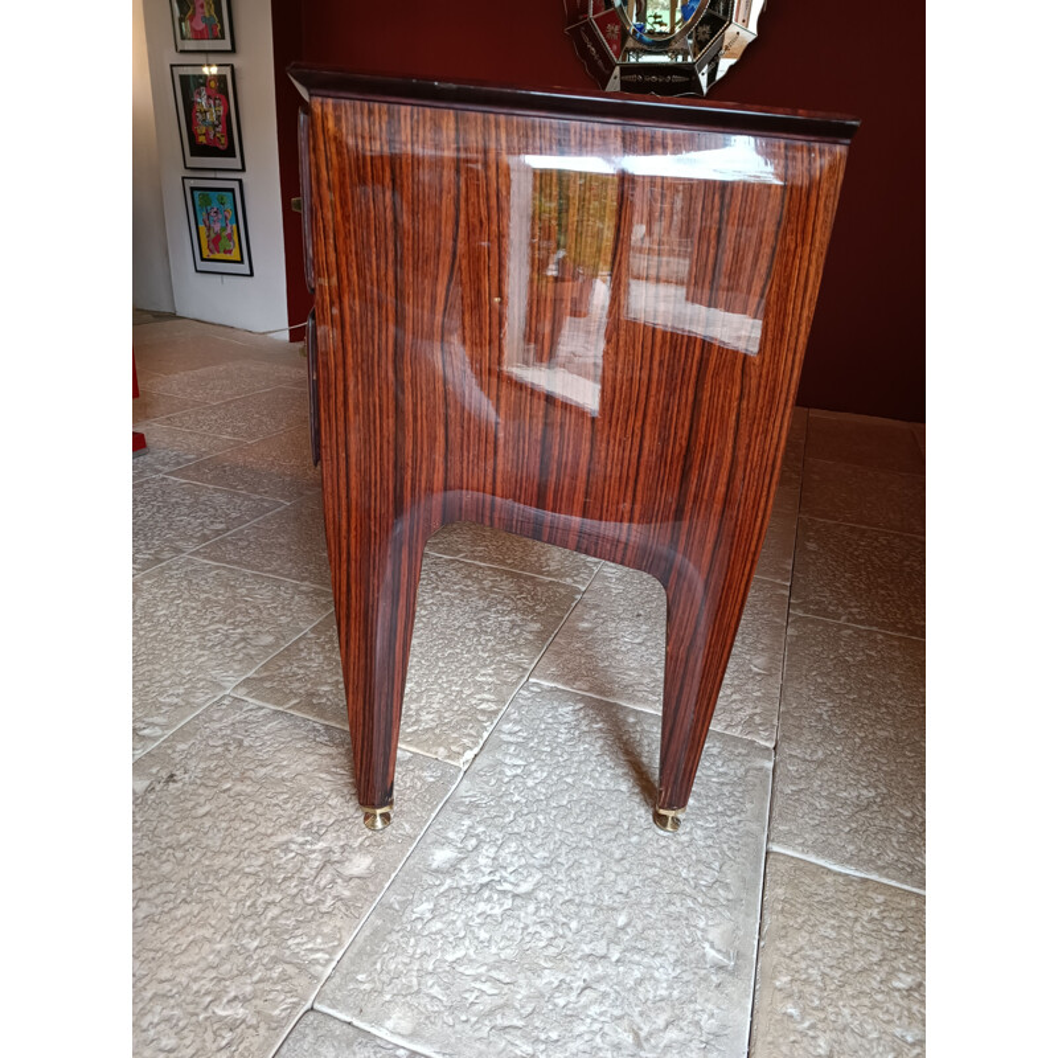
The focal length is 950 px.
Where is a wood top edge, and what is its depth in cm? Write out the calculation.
Location: (577, 102)
Edge pixels: (291, 78), (858, 126)
Size in pixels = sqrt((858 - 291)**2 + (126 - 78)**2) = 569 px
True size ~ 46.4 cm
Depth = focal length * true size / size in pixels = 950 * 46.4 / 569 = 77.5 cm
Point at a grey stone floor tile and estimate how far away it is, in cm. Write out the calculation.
Location: (442, 657)
Edge pixels: (233, 692), (571, 605)
Size in pixels = sqrt((571 - 233)**2 + (692 - 605)**2) = 349 px
True size ~ 52.4 cm
Depth = focal length * true size / size in pixels = 950 * 52.4 / 349 = 142.6 cm
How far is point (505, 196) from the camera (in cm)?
81.2
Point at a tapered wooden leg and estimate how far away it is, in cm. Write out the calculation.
Location: (376, 644)
Edge pixels: (373, 829), (376, 512)
Size in pixels = sqrt((376 - 373)**2 + (829 - 512)**2) = 317 px
True size ~ 33.2 cm
Depth = focal length * true size / size in pixels = 950 * 33.2 / 317 = 99.5 cm
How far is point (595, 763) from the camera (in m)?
1.220
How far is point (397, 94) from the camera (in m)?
0.780
